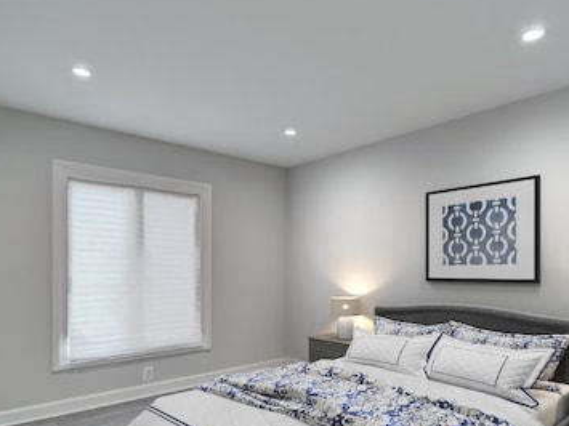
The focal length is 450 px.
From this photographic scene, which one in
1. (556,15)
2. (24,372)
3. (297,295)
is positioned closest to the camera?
(556,15)

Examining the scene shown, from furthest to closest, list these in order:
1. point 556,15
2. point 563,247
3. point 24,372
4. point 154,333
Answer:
point 154,333 > point 24,372 > point 563,247 > point 556,15

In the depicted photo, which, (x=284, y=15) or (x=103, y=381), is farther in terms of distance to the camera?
(x=103, y=381)

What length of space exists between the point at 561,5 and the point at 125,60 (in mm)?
2504

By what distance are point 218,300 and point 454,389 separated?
2.88 metres

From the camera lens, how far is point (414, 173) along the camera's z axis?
422cm

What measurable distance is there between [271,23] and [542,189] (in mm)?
2301

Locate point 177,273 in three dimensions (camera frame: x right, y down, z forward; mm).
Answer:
(-1092, 651, 4652)

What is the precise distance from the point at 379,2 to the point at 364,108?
1.41m

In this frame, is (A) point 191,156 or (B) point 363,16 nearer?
(B) point 363,16

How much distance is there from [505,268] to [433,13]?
201cm

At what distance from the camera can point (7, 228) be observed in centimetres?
381

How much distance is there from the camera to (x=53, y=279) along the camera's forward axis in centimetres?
393

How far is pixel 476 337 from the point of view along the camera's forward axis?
3120mm

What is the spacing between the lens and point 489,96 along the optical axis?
3458mm

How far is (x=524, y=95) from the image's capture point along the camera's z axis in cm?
341

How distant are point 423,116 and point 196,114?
193cm

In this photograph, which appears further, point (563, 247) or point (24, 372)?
point (24, 372)

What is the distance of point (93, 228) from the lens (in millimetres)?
4202

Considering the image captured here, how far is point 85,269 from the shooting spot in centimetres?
411

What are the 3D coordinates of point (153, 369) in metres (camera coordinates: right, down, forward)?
(-1.30, 1.58, 4.38)

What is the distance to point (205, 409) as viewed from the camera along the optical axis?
2467 mm

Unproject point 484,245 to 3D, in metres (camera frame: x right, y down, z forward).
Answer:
(1.66, 0.29, 3.56)
